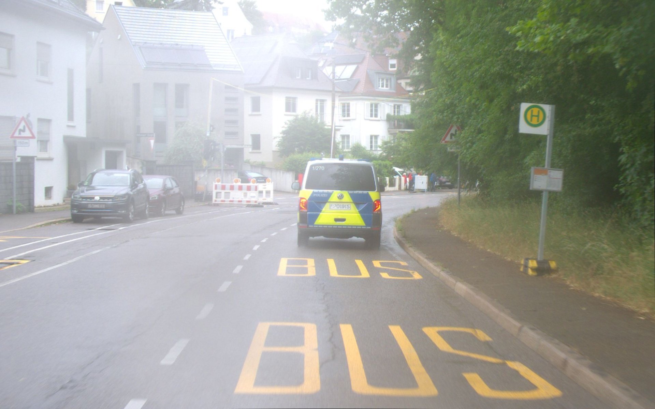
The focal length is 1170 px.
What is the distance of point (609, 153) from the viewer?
20.3 meters

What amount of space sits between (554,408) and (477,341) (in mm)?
3275

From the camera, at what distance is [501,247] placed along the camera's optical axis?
23175 millimetres

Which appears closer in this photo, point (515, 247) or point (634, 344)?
point (634, 344)

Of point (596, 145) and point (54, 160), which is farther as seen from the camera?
point (54, 160)

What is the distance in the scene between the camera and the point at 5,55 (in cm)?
4080

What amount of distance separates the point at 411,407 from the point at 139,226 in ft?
82.8

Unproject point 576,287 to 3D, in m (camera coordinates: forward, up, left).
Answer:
(15.91, -1.18, -3.41)

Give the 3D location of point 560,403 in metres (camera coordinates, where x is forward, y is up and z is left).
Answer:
(8.27, -1.43, -1.66)

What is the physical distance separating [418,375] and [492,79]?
16.9 metres

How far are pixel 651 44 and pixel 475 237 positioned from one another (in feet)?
48.1

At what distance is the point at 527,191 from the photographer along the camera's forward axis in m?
29.8

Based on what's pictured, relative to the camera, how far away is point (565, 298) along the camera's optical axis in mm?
14162

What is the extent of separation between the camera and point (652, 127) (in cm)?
1824

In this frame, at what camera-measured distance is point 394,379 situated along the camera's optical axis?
9.01 meters

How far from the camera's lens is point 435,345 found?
445 inches

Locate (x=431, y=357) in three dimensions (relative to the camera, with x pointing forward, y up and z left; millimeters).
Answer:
(10273, -1375, -928)

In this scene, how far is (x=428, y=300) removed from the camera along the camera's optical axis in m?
15.1

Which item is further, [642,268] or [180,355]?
[642,268]

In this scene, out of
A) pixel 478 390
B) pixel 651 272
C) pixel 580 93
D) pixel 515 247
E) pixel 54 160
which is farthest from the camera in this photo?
pixel 54 160

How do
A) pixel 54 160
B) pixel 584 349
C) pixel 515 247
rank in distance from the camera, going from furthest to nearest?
pixel 54 160
pixel 515 247
pixel 584 349

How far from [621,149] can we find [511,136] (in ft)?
19.8

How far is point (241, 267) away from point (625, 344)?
1038 centimetres
